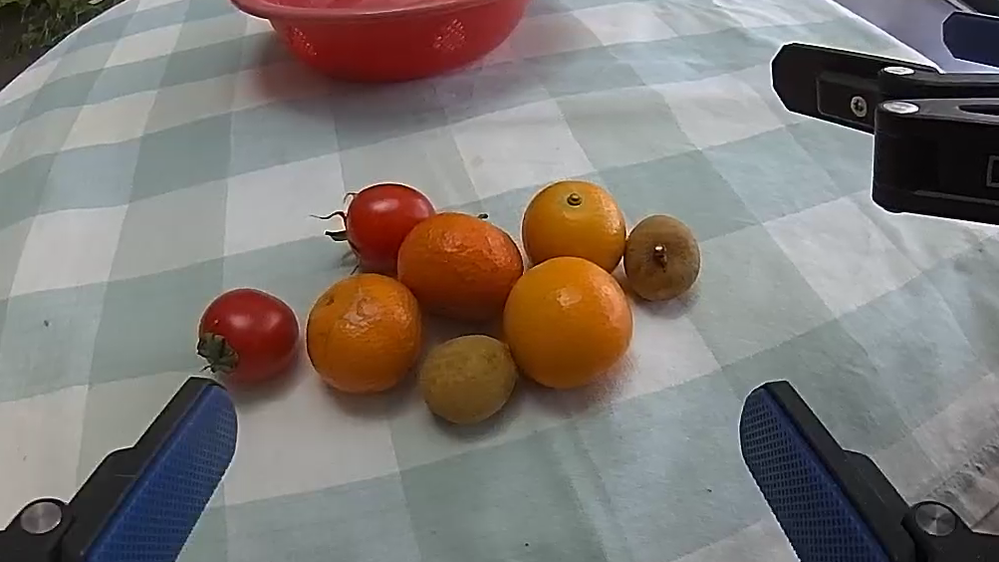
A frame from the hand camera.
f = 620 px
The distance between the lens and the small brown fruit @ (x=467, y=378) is 16.5 centimeters.
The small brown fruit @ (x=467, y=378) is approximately 2.7 centimeters in width.
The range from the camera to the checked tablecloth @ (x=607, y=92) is 30.5 centimeters.
